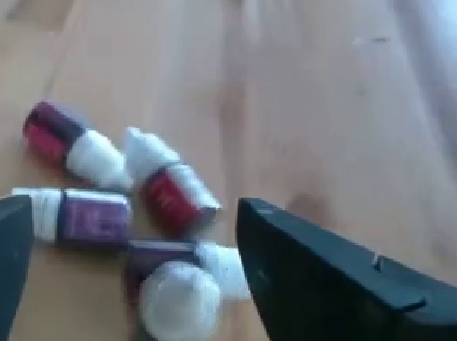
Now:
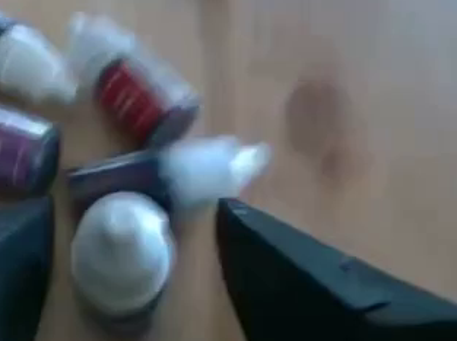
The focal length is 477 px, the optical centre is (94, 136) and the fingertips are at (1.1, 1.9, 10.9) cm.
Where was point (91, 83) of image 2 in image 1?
[141, 181]
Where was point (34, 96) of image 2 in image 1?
[101, 184]
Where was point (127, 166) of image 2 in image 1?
[171, 249]
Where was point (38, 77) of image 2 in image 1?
[106, 170]
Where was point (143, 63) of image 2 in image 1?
[181, 170]
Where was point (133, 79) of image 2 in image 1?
[173, 182]
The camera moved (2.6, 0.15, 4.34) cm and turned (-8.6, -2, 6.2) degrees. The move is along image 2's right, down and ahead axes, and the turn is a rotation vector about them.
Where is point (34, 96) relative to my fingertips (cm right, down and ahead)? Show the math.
Same point in image 1: (101, 184)
Lens distortion: small
With the camera's turn undone = (101, 184) rotated by (8.6, 2, -6.2) degrees = (119, 110)
Disparity in x = 119 - 34 = 85 px
Pixels from centre = 119 - 94 = 25 px
Depth = (focal length × move right - pixels from centre × move ahead) / disparity = (477 × 2.6 - 25 × 4.34) / 85 = (1240.2 - 108.5) / 85 = 1131.7 / 85 = 13.3 cm
Right of the camera = (x - centre x) × depth / focal length = (34 - 94) × 13.3 / 477 = -1.7 cm
Down from the camera = (y - centre y) × depth / focal length = (96 - 136) × 13.3 / 477 = -1.1 cm
Offset = (right, down, depth) - fingertips = (-1.7, -1.1, 13.3) - (1.1, 1.9, 10.9) = (-2.8, -3.0, 2.4) cm
Between the fingers? no
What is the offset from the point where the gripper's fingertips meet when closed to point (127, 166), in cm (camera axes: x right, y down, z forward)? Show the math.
Same point in image 1: (171, 249)
Lens distortion: small
With the camera's turn undone = (171, 249) rotated by (8.6, 2, -6.2) degrees = (194, 166)
Disparity in x = 194 - 127 = 67 px
Pixels from centre = 194 - 94 = 100 px
Depth = (focal length × move right - pixels from centre × move ahead) / disparity = (477 × 2.6 - 100 × 4.34) / 67 = (1240.2 - 434) / 67 = 806.2 / 67 = 12.0 cm
Right of the camera = (x - centre x) × depth / focal length = (127 - 94) × 12.0 / 477 = 0.8 cm
Down from the camera = (y - centre y) × depth / focal length = (166 - 136) × 12.0 / 477 = 0.8 cm
Offset = (right, down, depth) - fingertips = (0.8, 0.8, 12.0) - (1.1, 1.9, 10.9) = (-0.3, -1.1, 1.1) cm
Between the fingers? maybe
